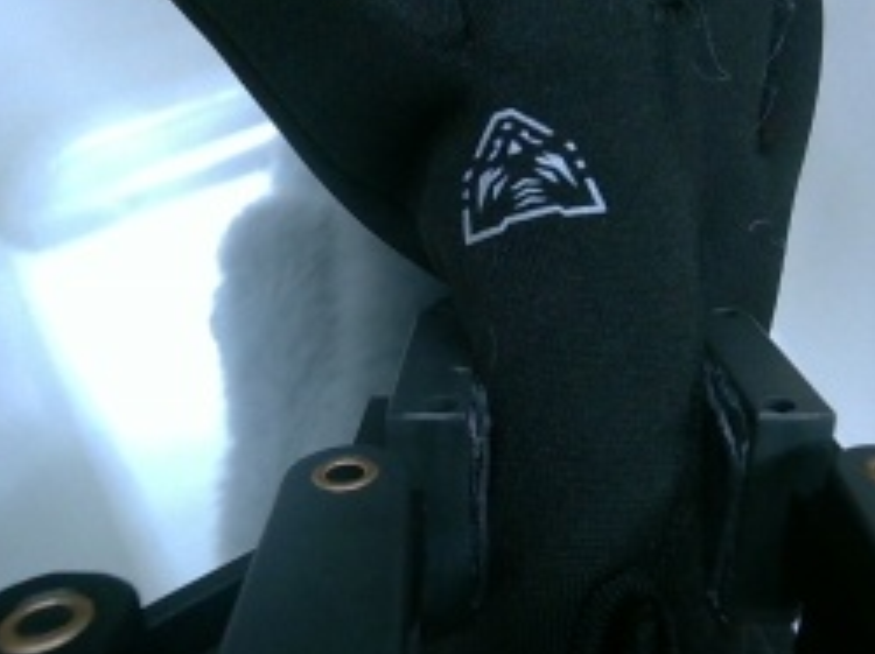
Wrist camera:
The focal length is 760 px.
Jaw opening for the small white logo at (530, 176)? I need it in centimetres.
1.6 cm.
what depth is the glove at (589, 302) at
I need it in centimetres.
8.9 cm.
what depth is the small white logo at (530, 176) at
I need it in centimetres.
9.3 cm.
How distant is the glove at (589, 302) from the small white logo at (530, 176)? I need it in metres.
0.018 m.
